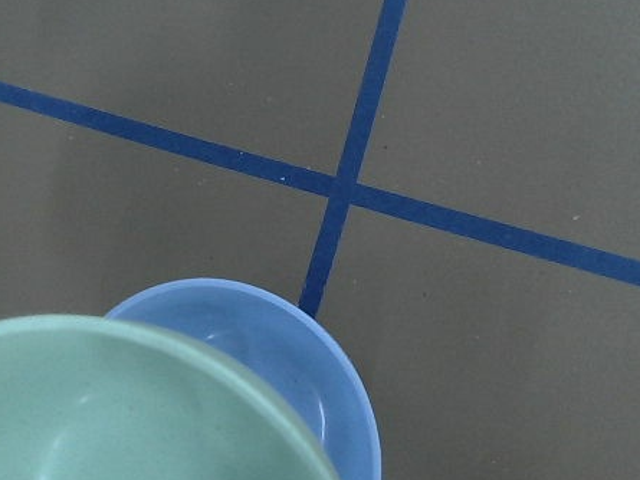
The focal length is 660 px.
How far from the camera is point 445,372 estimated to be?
28.7 cm

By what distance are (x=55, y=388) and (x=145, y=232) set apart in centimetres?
14.5

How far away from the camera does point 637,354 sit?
0.272 metres

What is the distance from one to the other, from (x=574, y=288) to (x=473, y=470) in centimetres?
8.8

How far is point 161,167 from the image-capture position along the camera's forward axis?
0.317 m

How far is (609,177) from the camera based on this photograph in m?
0.276

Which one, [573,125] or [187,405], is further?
[573,125]

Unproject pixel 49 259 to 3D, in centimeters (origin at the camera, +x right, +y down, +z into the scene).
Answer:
(-13.5, 1.0, 32.8)

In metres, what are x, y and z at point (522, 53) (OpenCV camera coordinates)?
(0.086, -0.079, 0.284)

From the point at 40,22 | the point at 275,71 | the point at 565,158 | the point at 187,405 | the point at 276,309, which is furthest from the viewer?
the point at 40,22

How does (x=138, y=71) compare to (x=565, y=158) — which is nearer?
(x=565, y=158)

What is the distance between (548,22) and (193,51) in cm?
16.0

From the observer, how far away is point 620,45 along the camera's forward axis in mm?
276

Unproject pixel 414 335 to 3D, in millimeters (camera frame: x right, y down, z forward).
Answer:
(41, 42, 290)

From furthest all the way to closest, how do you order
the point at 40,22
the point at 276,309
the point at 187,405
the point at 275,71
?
the point at 40,22 > the point at 275,71 > the point at 276,309 > the point at 187,405

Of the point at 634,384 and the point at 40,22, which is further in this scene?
the point at 40,22

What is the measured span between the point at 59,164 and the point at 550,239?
0.768ft

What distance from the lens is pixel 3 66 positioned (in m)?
0.337

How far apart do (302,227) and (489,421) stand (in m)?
0.117

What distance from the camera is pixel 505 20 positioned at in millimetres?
285

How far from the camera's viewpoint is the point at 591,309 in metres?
0.276

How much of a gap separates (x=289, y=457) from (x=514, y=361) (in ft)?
0.440

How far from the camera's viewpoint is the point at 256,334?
28.2cm
